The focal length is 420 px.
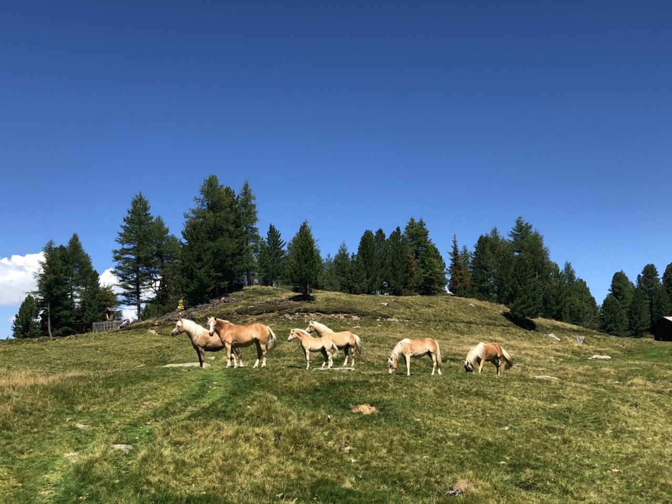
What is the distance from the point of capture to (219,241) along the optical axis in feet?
247

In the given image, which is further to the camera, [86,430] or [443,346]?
[443,346]

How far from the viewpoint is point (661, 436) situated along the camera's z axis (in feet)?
53.3

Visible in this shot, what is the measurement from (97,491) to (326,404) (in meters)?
9.05

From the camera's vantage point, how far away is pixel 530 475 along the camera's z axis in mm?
12209

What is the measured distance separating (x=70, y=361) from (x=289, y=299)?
3577cm

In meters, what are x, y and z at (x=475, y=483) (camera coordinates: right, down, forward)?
(3.79, 6.31, 11.44)

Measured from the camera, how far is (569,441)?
49.3 feet

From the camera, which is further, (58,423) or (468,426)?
(468,426)

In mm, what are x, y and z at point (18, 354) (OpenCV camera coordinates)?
(-29370, 9513, 39010)

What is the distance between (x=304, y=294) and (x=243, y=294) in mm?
12170

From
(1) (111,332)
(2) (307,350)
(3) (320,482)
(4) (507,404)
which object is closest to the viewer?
(3) (320,482)

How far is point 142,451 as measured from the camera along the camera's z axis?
1157cm

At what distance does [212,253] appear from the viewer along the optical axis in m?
74.4

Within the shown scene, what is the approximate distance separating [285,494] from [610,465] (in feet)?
34.0

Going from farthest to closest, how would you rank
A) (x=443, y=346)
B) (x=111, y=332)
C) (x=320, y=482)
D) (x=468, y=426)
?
(x=111, y=332)
(x=443, y=346)
(x=468, y=426)
(x=320, y=482)

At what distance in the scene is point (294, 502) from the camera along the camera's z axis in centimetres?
1012

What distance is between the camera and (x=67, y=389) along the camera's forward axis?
628 inches

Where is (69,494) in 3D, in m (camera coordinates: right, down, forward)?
(-5.90, 5.39, 9.33)

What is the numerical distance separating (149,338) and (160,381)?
31.6 meters

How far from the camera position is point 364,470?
12188 millimetres

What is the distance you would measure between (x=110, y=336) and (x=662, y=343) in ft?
259

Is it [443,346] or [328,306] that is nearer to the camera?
[443,346]
